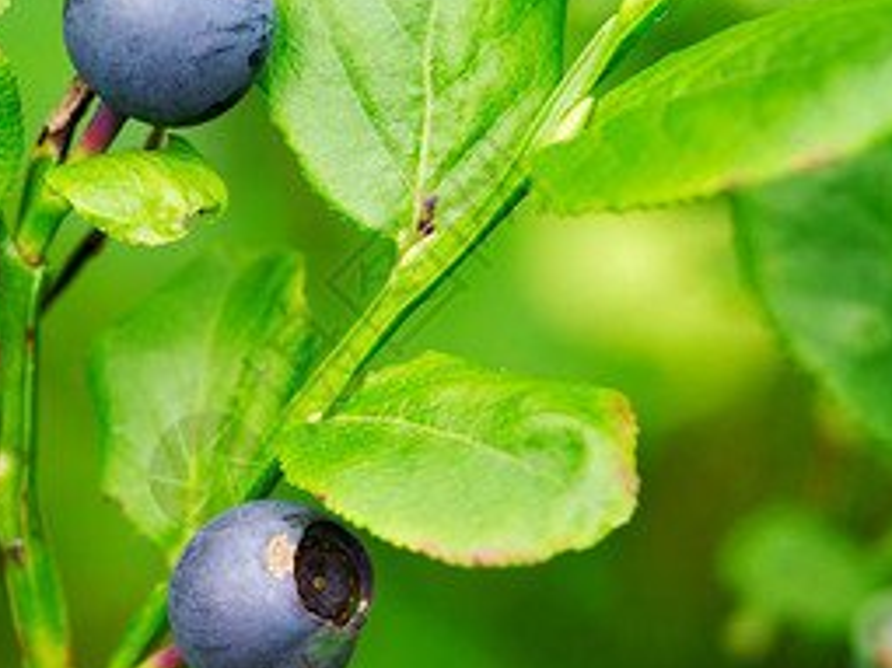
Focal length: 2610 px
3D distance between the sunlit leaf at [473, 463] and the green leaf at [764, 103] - 0.016 metres.
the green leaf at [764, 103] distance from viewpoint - 0.086 metres.
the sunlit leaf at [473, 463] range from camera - 0.090 metres.
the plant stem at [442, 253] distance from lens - 0.100 metres.
